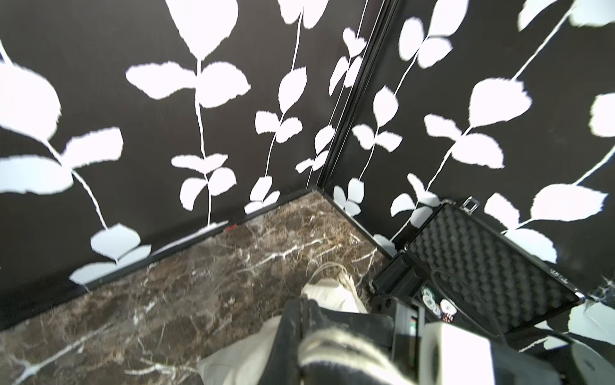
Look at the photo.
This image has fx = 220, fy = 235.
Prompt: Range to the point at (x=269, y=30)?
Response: Roughly 399 mm.

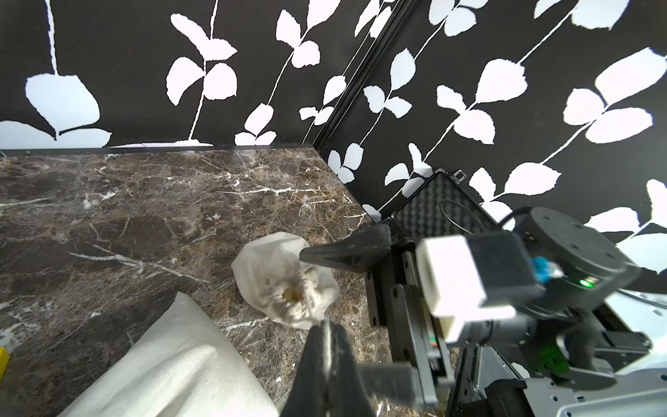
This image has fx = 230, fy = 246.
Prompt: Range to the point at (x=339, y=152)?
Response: Roughly 891 mm.

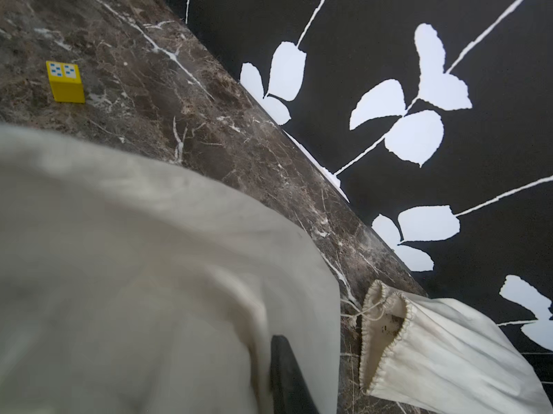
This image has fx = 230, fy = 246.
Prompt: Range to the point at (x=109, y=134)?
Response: Roughly 272 mm.

